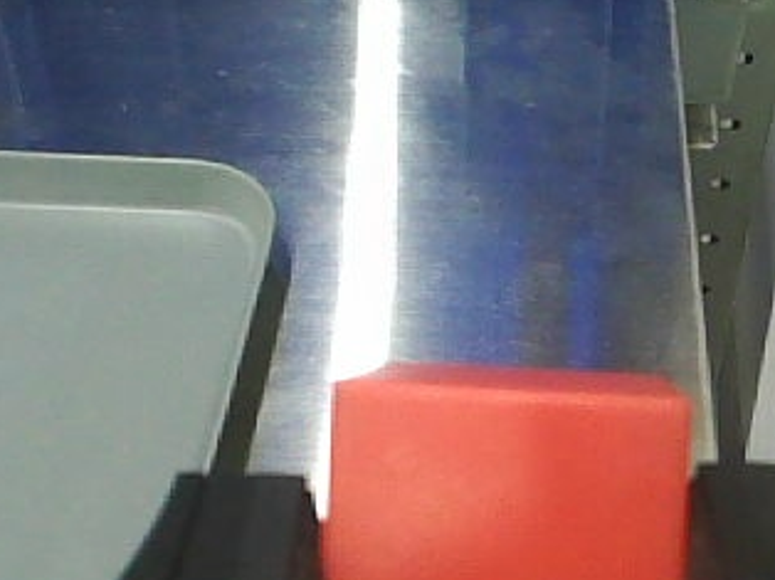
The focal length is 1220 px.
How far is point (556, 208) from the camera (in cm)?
43.2
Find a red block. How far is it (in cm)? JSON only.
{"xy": [507, 502], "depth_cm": 10.8}
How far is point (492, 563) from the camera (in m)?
0.108
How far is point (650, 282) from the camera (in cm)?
40.6
